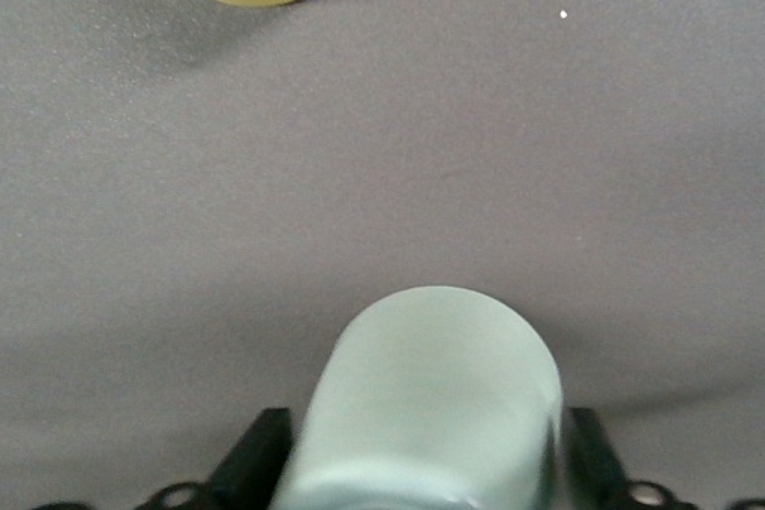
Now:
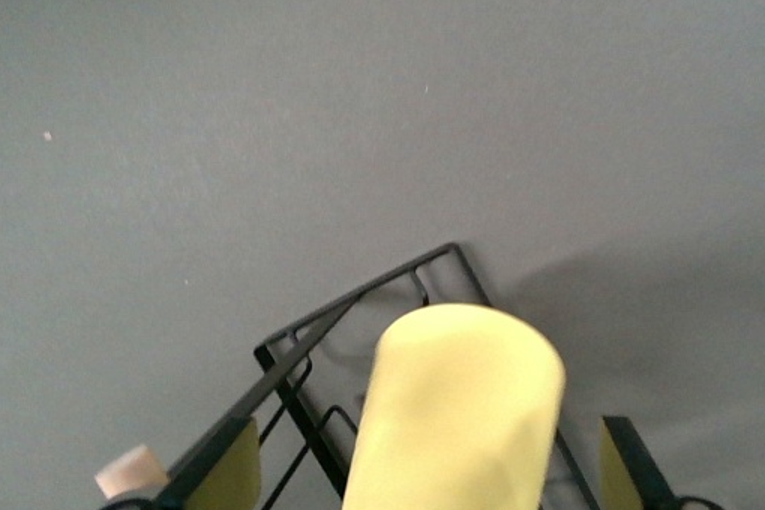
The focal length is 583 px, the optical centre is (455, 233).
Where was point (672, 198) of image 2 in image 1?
[90, 267]
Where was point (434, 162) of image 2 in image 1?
out of view
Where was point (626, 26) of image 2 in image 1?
out of view
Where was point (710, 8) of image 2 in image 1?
out of view
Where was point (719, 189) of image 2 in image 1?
[153, 264]
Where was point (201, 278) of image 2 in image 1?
out of view
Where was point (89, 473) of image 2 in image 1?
out of view
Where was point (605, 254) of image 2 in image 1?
[0, 332]
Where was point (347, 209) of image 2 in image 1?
out of view
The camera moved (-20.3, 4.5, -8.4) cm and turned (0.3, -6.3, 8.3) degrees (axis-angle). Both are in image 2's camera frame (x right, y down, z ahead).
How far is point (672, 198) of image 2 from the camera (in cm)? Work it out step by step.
Same point in image 1: (90, 267)
Lens distortion: small
Corrected for the turn = (90, 267) rotated by (-0.3, 6.3, -8.3) degrees = (182, 313)
Disparity in x = 182 − 672 = -490 px
Pixels from centre = 182 − 455 = -273 px
Depth = (focal length × move right − pixels from centre × move ahead) ÷ disparity = (583 × (-20.3) − (-273) × (-8.4)) ÷ (-490) = (-11834.9 − 2293.2) ÷ (-490) = -14128.1 ÷ (-490) = 28.8 cm
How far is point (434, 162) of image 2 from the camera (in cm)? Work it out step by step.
Same point in image 1: out of view, so can't triangulate
Estimated depth ≈ 29.9 cm
